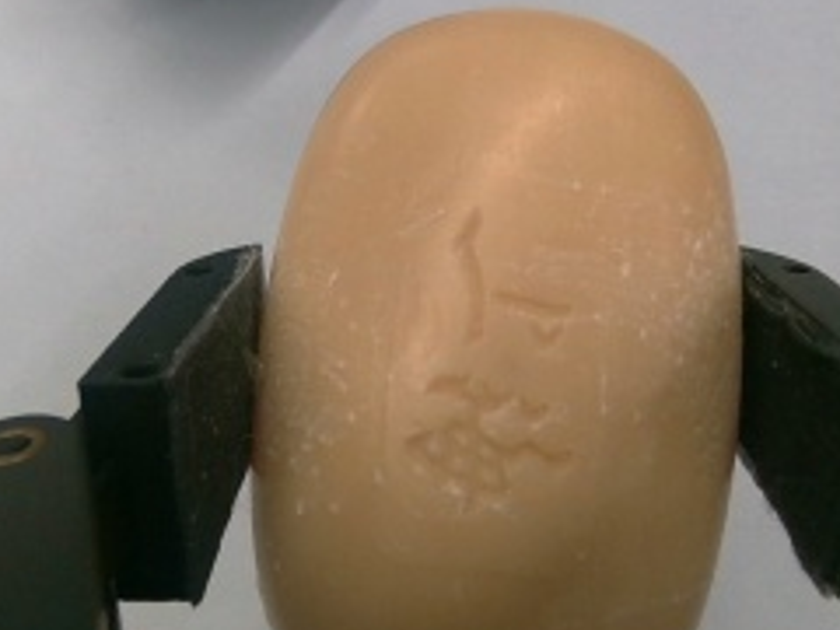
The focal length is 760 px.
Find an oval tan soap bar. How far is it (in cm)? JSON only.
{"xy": [498, 334], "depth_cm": 8.1}
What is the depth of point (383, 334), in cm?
8.3
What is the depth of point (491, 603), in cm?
7.8
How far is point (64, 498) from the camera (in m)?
0.066
